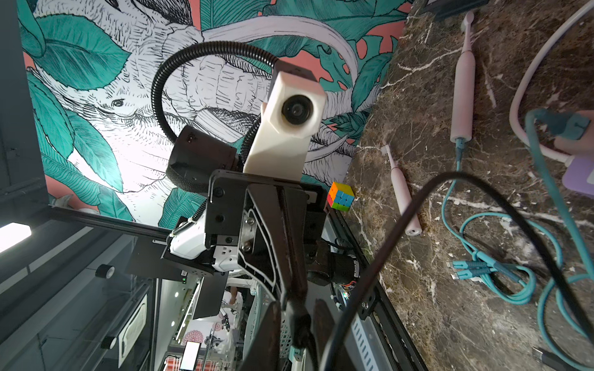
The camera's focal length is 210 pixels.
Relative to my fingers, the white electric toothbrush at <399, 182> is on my right.
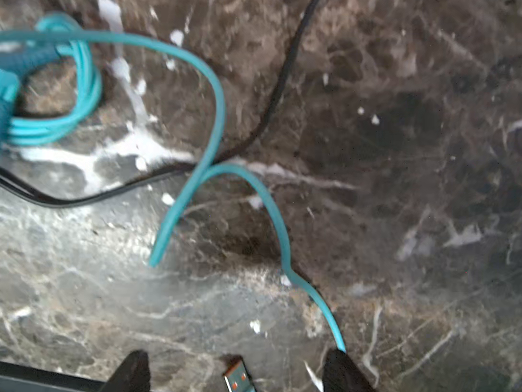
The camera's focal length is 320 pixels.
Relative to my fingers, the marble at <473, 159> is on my right.
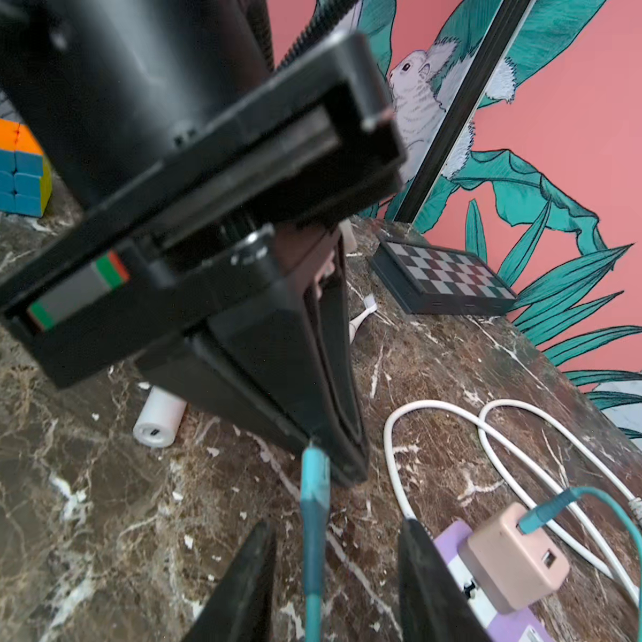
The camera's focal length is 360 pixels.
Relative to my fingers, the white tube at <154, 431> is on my left.
